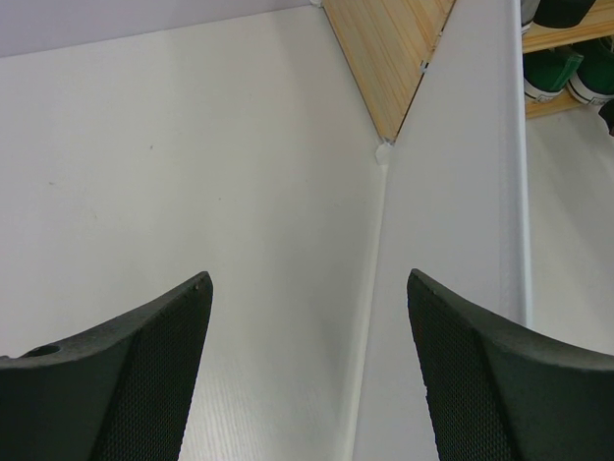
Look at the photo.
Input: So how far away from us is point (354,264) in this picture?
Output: 18.4 inches
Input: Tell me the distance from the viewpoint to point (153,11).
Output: 21.7 inches
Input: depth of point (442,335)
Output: 4.2 inches
